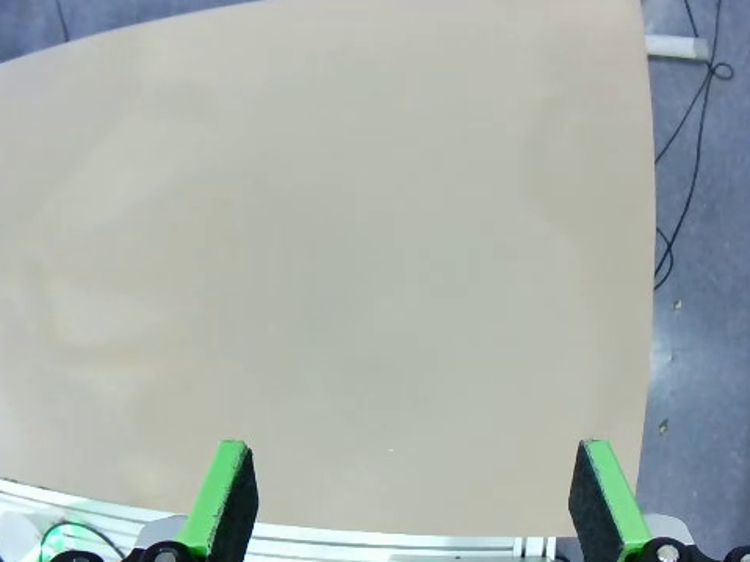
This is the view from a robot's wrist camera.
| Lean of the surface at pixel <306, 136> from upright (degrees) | 90 |
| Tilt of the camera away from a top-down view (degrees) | 10 |
